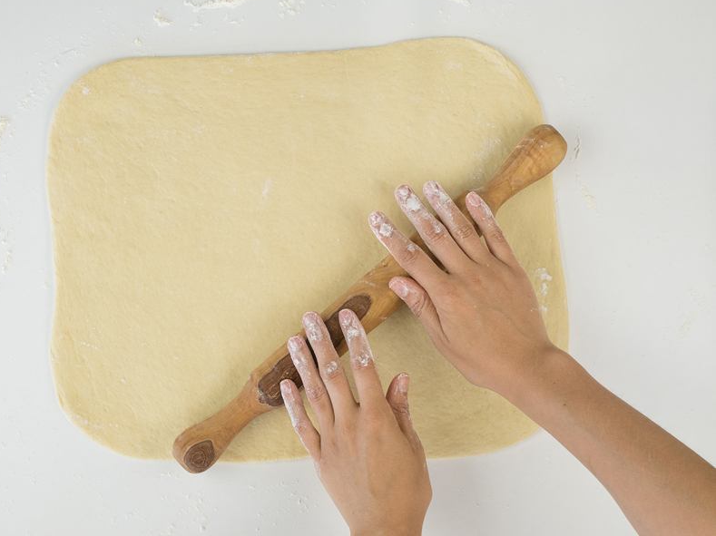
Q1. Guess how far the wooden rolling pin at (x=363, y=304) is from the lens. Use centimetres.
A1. 41.0

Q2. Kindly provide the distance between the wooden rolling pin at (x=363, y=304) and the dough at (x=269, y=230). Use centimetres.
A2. 10.3

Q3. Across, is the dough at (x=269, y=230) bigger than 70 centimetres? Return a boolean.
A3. false

